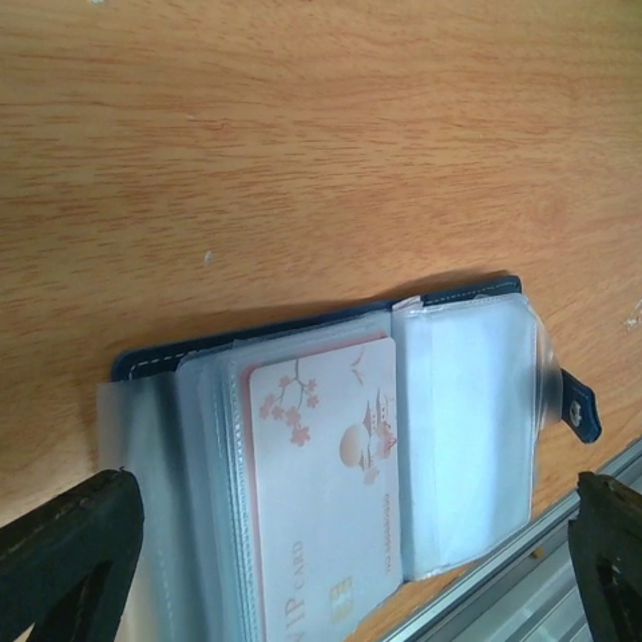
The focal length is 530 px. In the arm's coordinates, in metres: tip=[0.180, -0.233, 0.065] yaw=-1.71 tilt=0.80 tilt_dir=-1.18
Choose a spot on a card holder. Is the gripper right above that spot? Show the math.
Card holder: at (479, 381)
Spot straight below the gripper: (243, 445)
Gap right in the image ≈ 0.089 m
Gap up in the image ≈ 0.003 m
Image right, in the arm's axes = (cos(yaw), sin(yaw)) = (cos(-1.71), sin(-1.71)) = (-0.139, -0.990)
Image up, in the arm's axes = (-sin(yaw), cos(yaw)) = (0.990, -0.139)
Move = gap right * image right + gap up * image up = 0.089 * (-0.139, -0.990) + 0.003 * (0.990, -0.139) = (-0.009, -0.089) m
Goal = tip + move = (0.180, -0.233) + (-0.009, -0.089) = (0.171, -0.322) m
Distance to move = sqrt((-0.009)^2 + (-0.089)^2) = 0.089 m
Lined up (within 0.02 m)? 0.089 >= 0.02, so no
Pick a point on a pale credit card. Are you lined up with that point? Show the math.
Pale credit card: at (324, 408)
Spot straight below the gripper: (243, 445)
Gap right in the image ≈ 0.025 m
Gap up in the image ≈ 0.004 m
Image right, in the arm's axes = (cos(yaw), sin(yaw)) = (cos(-1.71), sin(-1.71)) = (-0.139, -0.990)
Image up, in the arm's axes = (-sin(yaw), cos(yaw)) = (0.990, -0.139)
Move = gap right * image right + gap up * image up = 0.025 * (-0.139, -0.990) + 0.004 * (0.990, -0.139) = (0.000, -0.025) m
Goal = tip + move = (0.180, -0.233) + (0.000, -0.025) = (0.180, -0.258) m
Distance to move = sqrt(0.000^2 + (-0.025)^2) = 0.025 m
Lined up (within 0.02 m)? 0.025 >= 0.02, so no
